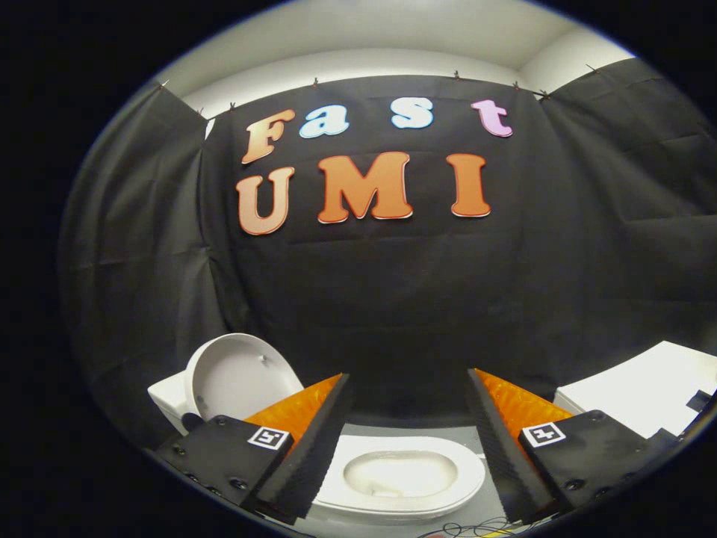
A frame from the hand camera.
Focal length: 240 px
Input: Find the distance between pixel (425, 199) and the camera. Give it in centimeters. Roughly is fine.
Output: Approximately 101 centimeters.
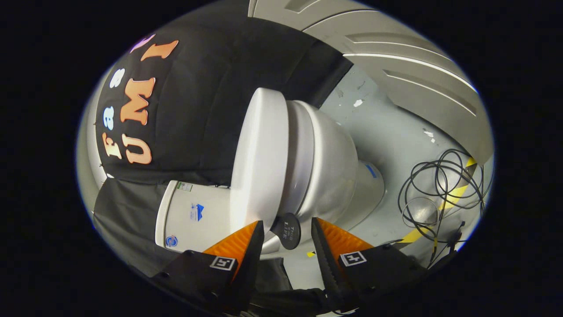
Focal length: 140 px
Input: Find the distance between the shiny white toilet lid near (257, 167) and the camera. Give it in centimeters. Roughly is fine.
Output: Approximately 14 centimeters.
